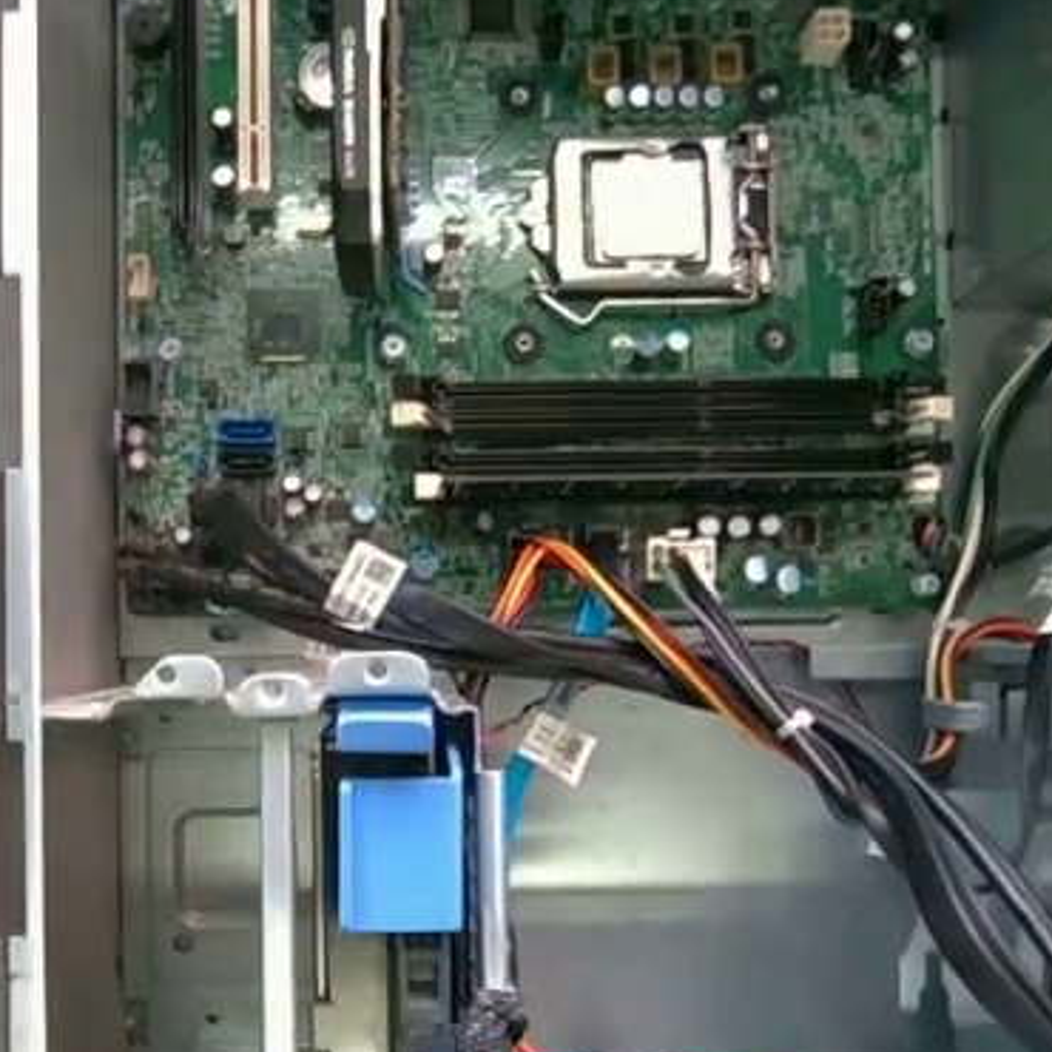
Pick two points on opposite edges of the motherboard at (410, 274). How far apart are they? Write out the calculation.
Real size ≈ 24.3 cm
Edge pixels: (126, 274), (936, 274)
Apparent size = 936 − 126 = 810 px
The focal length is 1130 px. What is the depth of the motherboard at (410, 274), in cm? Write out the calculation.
Distance = focal length × real size / apparent size = 1130 × 24.3 / 810 = 33.9 cm
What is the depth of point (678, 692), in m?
0.283
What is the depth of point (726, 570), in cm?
33.2
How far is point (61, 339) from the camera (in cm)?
26.8
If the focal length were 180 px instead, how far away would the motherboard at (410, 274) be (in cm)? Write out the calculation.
Distance = focal length × real size / apparent size = 180 × 24.3 / 810 = 5.4 cm
